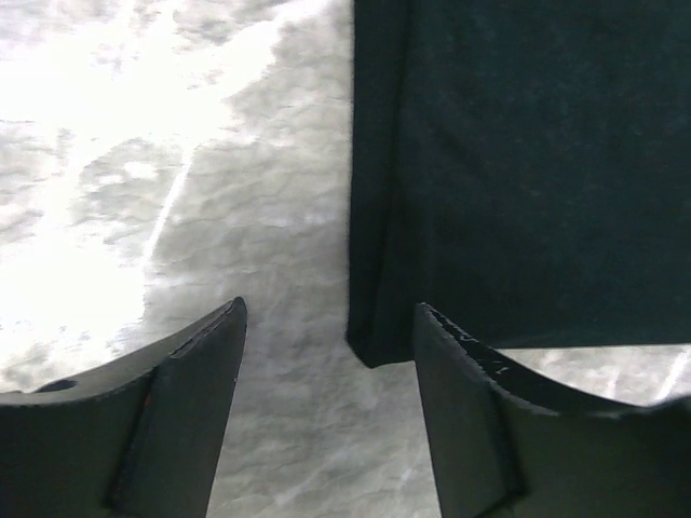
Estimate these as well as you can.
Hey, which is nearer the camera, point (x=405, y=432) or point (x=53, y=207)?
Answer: point (x=53, y=207)
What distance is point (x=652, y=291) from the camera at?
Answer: about 20.3 centimeters
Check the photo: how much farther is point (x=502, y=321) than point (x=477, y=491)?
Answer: about 10.6 centimeters
